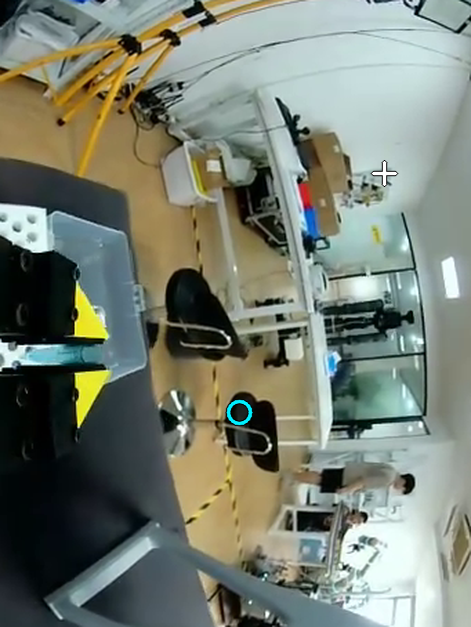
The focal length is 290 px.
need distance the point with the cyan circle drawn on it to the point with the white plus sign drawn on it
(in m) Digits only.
3.75
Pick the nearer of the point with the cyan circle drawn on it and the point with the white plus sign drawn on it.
point with the cyan circle drawn on it
